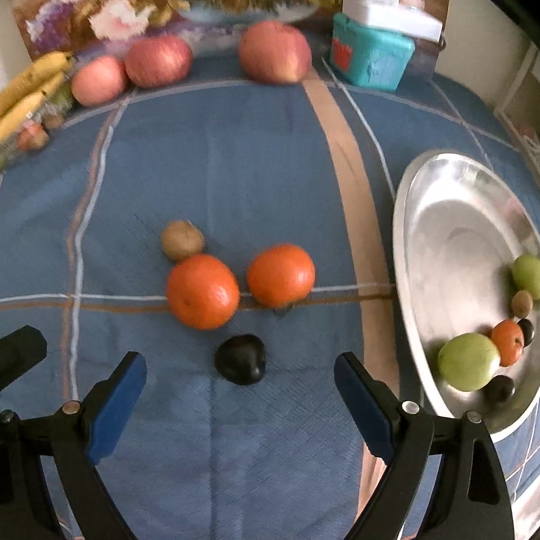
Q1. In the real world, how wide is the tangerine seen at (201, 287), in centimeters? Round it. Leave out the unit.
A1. 4

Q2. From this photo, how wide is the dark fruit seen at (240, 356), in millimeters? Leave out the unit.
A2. 27

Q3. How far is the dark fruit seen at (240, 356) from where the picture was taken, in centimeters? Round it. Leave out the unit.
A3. 13

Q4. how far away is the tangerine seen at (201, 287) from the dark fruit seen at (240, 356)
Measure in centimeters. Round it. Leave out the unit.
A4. 4

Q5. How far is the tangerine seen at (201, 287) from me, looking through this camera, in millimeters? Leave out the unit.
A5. 123

